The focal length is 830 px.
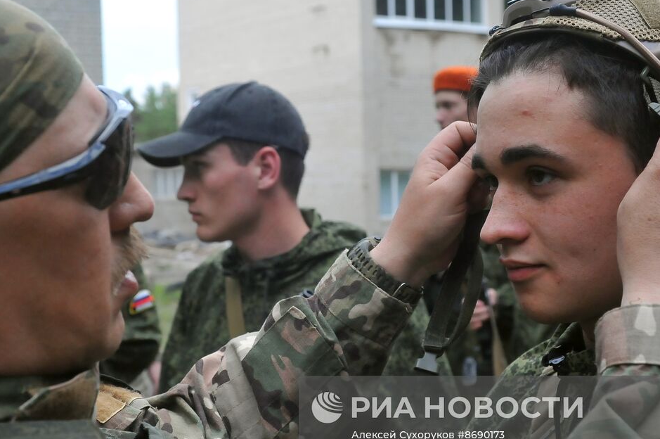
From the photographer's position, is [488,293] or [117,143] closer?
[117,143]

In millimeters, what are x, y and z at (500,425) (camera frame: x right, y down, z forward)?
(429, 520, 2137)

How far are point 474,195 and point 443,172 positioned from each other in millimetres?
101

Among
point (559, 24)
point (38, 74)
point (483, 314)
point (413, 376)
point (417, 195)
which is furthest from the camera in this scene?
point (483, 314)

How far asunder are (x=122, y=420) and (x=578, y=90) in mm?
1241

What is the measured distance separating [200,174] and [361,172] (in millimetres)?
18504

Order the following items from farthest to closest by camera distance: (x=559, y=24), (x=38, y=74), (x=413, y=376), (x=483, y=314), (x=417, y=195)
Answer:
1. (x=483, y=314)
2. (x=413, y=376)
3. (x=417, y=195)
4. (x=559, y=24)
5. (x=38, y=74)

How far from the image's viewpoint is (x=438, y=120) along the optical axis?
5.95 m

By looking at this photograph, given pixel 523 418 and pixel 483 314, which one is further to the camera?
pixel 483 314

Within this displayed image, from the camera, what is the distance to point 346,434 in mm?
3432

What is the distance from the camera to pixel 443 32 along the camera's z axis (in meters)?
23.3

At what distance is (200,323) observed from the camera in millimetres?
4157

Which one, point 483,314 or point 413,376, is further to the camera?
point 483,314

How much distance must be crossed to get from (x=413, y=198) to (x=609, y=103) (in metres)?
0.59

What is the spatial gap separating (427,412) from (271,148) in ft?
4.99

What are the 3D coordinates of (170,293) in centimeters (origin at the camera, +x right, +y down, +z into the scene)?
(-300, 139, 1560)

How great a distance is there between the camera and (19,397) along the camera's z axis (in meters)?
1.39

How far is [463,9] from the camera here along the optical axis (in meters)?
24.4

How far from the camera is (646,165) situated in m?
1.66

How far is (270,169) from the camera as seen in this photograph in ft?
13.7

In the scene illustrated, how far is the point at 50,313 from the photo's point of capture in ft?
4.59

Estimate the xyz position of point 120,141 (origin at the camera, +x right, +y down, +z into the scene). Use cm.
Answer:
(-37, -14, 147)

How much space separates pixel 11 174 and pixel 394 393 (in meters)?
2.53
